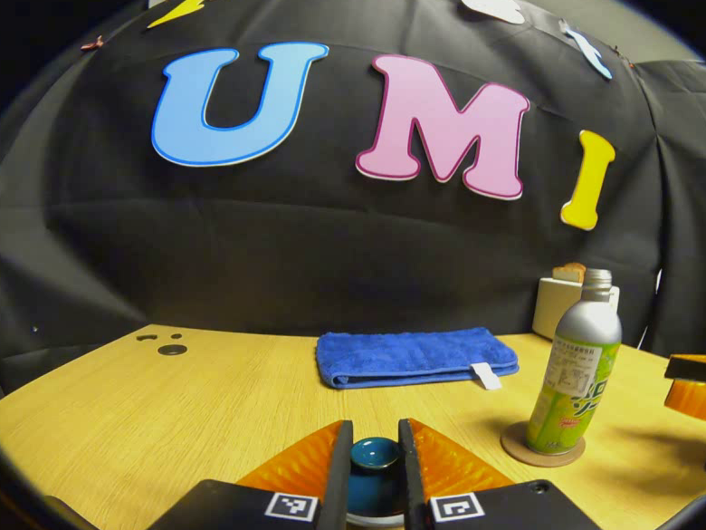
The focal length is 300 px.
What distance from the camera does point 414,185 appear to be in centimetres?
48.4

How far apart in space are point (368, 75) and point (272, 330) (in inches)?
22.88

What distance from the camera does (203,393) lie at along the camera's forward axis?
0.284 metres

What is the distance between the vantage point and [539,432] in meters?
0.170

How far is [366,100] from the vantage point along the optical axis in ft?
1.470

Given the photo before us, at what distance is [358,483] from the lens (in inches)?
3.54

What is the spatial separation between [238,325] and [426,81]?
2.128 feet

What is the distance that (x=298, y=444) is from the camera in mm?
103

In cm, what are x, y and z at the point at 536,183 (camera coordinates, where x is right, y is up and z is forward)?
(37.8, 20.7, 50.1)

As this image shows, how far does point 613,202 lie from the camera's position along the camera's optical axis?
49.9cm

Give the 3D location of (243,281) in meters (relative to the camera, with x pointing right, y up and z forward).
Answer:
(-0.195, -0.029, 0.492)

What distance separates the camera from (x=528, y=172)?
0.496 meters

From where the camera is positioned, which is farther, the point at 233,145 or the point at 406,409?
the point at 233,145

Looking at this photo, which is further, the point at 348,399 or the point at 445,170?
the point at 445,170

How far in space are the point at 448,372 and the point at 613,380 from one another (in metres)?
0.286

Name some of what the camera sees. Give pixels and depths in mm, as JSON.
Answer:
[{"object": "folded blue towel", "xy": [414, 355], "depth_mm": 402}, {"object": "dark blue teacup lid", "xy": [375, 461], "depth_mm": 99}]

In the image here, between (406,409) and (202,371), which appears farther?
(202,371)

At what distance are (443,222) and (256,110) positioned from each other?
407 mm
